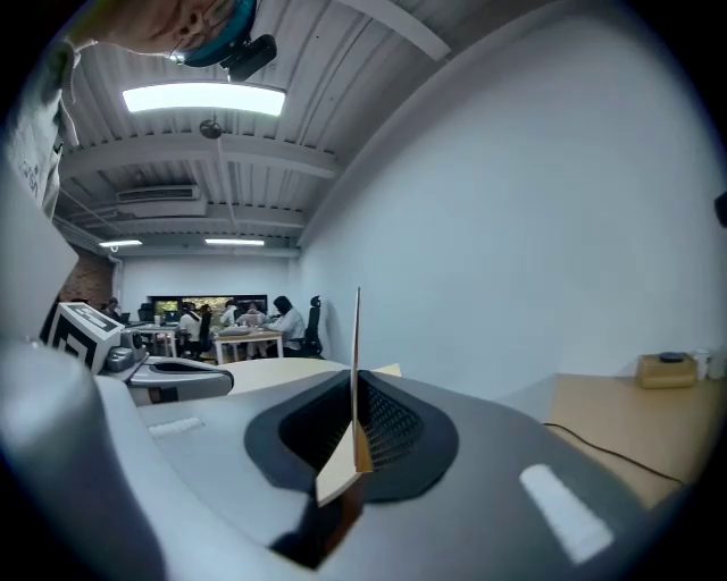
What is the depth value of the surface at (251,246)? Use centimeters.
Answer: 384.9 centimeters
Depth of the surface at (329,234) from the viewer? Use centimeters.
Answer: 240.3 centimeters
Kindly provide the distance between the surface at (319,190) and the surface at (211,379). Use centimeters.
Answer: 292.5 centimeters
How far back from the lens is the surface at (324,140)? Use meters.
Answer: 1.616 meters
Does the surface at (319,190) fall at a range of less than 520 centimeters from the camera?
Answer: Yes
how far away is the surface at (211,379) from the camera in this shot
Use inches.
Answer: 5.1 inches
